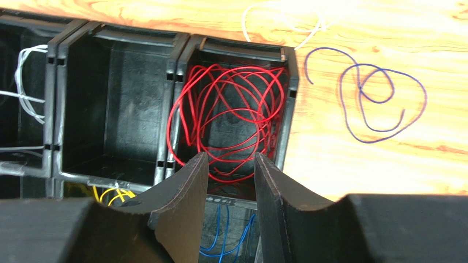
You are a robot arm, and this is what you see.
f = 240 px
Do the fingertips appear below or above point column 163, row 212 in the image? above
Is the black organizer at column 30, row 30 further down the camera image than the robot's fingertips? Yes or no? no
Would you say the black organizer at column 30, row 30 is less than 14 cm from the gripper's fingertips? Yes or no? no
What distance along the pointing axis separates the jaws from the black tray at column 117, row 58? 18.5 cm
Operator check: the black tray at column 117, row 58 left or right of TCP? left
